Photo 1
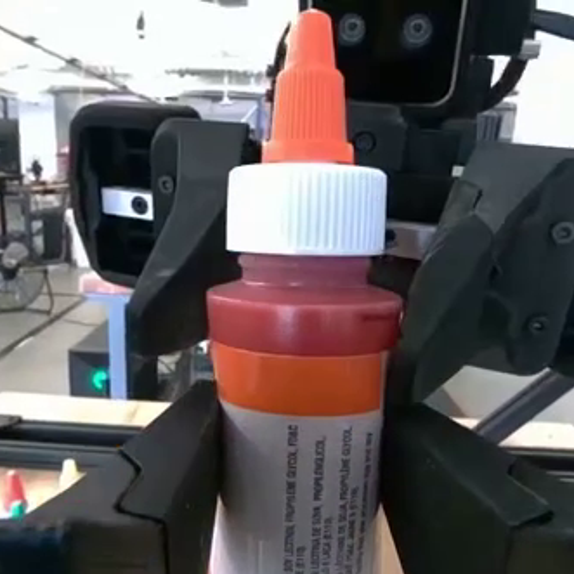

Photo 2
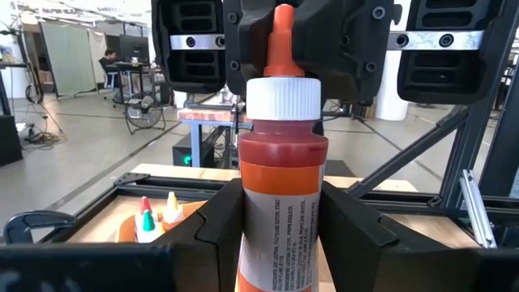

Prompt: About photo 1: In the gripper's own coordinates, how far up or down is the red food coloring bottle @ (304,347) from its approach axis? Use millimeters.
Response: 21 millimetres up

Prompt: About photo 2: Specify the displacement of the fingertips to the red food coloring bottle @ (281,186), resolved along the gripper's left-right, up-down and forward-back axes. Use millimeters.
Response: 3 millimetres to the left, then 13 millimetres up, then 18 millimetres back

